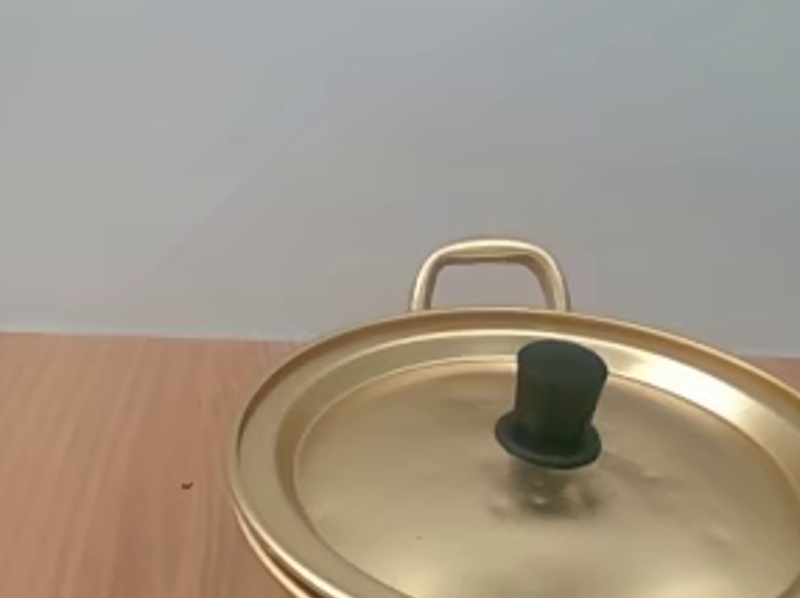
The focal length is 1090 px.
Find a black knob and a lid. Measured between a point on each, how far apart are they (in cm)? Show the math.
Black knob: at (560, 375), depth ≈ 27.1 cm
Lid: at (516, 487), depth ≈ 26.9 cm
Offset in the image plane ≈ 3.0 cm
Depth offset = 27.1 - 26.9 = 0.2 cm
Total distance = √(offset in the image plane² + depth offset²) = √(3.0² + 0.2²) = 3.0 cm
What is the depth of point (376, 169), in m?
0.46
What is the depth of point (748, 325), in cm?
49.9
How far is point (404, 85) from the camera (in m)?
0.44
